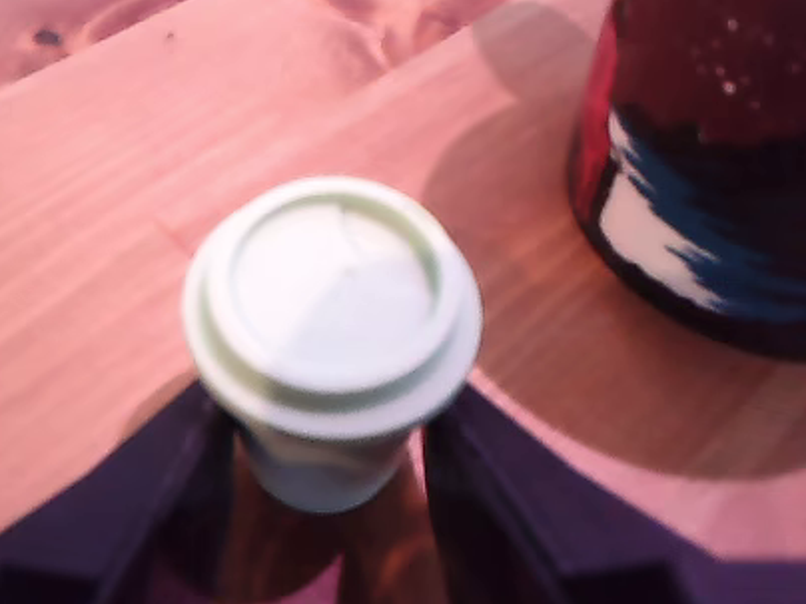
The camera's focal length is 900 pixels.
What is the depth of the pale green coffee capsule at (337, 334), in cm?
10.5
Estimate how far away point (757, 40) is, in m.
0.113
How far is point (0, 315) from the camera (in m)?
0.151
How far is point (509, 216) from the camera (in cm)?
17.0
